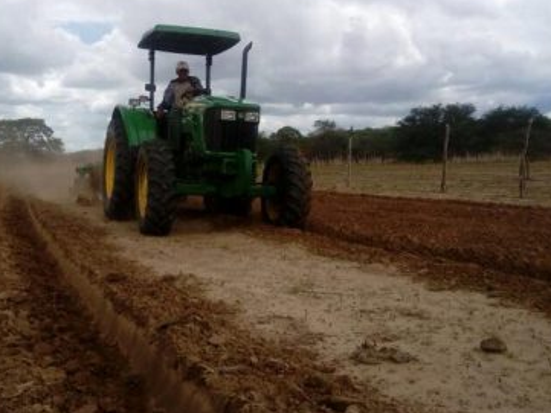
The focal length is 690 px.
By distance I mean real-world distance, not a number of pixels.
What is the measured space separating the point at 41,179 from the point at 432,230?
17991mm

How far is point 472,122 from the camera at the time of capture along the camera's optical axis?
45946 mm

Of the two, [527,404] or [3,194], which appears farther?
[3,194]

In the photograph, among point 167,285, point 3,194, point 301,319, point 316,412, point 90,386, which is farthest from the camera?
point 3,194

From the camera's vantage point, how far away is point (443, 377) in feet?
11.3

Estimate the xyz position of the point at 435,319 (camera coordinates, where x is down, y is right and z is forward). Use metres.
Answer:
(0.73, 1.04, 4.54)

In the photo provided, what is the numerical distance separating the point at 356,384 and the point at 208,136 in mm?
5639

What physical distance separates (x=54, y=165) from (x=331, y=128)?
24.2m

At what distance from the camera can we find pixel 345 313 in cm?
463

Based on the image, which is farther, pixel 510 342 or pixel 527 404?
pixel 510 342

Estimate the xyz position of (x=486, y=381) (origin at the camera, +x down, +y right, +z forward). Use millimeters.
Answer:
(845, 1013, 3380)

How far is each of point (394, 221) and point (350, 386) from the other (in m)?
6.51

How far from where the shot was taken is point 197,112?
28.4ft

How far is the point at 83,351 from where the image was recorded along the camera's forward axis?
13.4ft

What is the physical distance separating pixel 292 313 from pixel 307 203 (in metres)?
4.18

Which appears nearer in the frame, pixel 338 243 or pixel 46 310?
pixel 46 310

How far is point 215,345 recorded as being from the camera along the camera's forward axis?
3744 millimetres

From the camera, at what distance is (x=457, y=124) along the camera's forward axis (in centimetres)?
4619

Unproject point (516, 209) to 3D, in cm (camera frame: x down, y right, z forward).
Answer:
(5, 390, 1130)

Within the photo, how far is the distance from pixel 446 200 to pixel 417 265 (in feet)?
24.3

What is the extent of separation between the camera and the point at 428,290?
17.8 ft

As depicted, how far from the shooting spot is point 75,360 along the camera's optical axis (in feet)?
12.8

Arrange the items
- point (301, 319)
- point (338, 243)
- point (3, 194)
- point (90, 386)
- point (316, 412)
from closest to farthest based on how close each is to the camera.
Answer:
point (316, 412)
point (90, 386)
point (301, 319)
point (338, 243)
point (3, 194)
